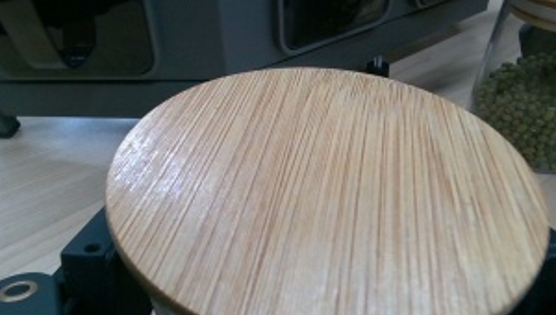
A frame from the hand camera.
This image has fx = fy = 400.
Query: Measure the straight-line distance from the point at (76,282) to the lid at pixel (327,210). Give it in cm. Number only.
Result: 4.4
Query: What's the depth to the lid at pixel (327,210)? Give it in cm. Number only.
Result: 5.5
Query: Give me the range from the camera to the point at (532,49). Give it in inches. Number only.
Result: 6.3
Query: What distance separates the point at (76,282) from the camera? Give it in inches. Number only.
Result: 2.6
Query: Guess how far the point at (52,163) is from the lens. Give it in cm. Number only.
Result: 18.1
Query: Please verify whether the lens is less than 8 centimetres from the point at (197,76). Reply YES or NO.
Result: NO
